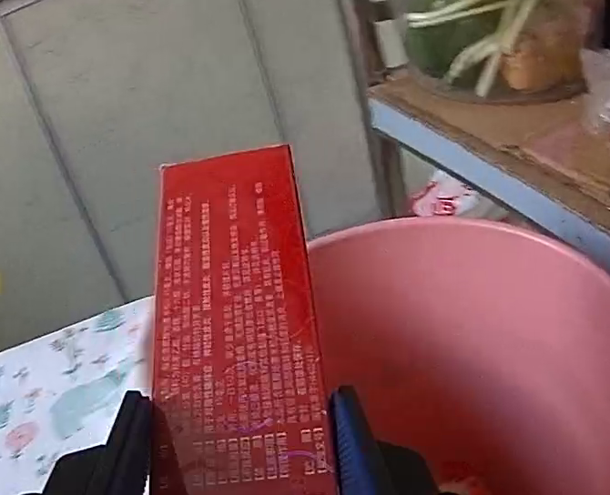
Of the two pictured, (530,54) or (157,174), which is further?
(157,174)

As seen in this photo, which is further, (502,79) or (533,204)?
(502,79)

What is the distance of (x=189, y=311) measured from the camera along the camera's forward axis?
136 millimetres

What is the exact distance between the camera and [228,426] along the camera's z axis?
11.7cm

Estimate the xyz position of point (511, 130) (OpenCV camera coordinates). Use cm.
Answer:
(15.4, -8.6, 39.1)

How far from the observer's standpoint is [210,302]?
13.7cm

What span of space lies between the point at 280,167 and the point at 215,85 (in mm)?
850

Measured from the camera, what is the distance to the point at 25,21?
0.783m

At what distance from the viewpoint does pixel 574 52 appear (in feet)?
1.295

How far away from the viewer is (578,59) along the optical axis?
0.398m

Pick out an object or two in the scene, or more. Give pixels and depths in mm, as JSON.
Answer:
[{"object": "pink plastic basin", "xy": [556, 316], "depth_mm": 280}, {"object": "long red carton", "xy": [238, 352], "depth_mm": 128}]

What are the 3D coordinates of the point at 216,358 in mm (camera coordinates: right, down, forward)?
(-20, 26, 128)

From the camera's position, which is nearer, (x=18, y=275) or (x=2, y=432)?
(x=2, y=432)

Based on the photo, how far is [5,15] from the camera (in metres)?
0.764

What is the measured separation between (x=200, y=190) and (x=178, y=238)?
0.71 inches

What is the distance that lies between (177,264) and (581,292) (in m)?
0.208

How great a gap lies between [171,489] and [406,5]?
44.1 centimetres

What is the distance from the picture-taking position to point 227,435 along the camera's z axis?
115 millimetres
